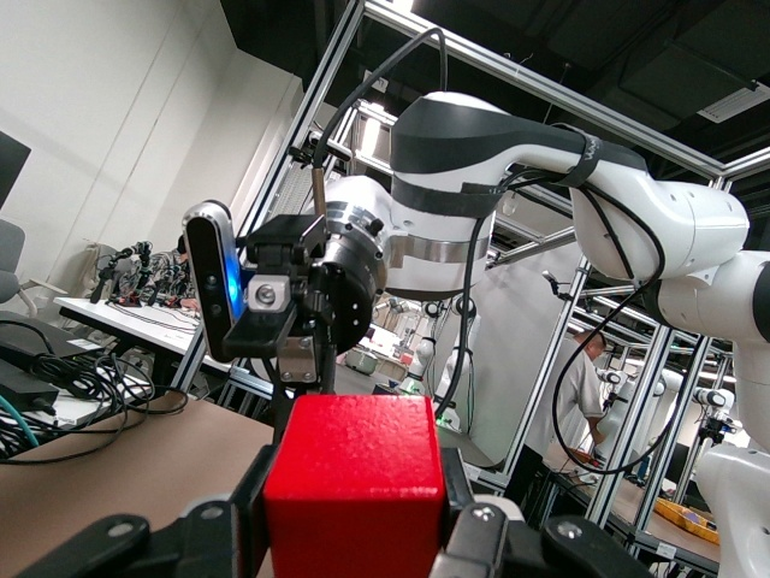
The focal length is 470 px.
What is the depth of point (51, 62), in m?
2.847
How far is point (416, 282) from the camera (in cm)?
46.2
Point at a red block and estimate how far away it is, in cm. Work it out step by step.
Position in the image: (354, 488)
Edge pixels: (266, 486), (443, 486)
Size in the image = 443 - 266 = 177 px
True size ≈ 4.7 cm
Distance = focal length × true size / size in the image = 470 × 4.7 / 177 = 12.5 cm
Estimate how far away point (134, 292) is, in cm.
226.0
